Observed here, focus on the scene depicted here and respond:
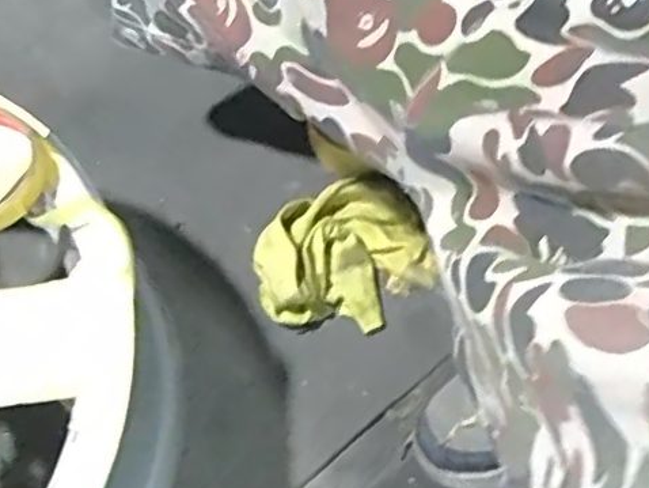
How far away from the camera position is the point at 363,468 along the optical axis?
23.28 inches

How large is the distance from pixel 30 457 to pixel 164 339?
0.435ft

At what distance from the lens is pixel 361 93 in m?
0.417

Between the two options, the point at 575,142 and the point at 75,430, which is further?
the point at 75,430

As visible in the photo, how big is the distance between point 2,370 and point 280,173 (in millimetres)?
305

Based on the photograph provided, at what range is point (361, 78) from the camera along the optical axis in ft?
1.374

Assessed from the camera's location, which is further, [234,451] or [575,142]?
[234,451]

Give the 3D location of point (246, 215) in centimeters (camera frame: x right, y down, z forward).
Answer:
(-6.7, -2.5, 67.1)

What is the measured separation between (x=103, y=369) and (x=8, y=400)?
5.7 cm

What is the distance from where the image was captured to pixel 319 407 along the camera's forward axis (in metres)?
0.612

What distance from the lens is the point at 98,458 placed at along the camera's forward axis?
43.1cm

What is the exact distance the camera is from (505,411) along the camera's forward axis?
0.344m

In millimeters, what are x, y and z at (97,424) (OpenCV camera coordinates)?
(-127, 101, 437)

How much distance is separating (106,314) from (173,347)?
0.183 m

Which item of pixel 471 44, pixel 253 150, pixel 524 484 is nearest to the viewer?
pixel 524 484

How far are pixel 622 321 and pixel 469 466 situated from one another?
0.324 m

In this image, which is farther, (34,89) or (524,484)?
(34,89)

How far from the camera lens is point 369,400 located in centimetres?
61.1

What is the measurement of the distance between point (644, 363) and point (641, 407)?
14 mm

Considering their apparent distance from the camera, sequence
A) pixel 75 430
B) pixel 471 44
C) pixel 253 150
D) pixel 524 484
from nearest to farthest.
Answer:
1. pixel 524 484
2. pixel 471 44
3. pixel 75 430
4. pixel 253 150

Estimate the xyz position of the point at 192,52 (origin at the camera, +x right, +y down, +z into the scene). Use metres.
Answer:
(-0.095, -0.137, 0.553)

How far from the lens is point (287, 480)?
0.592m

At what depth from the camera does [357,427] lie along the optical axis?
604 millimetres
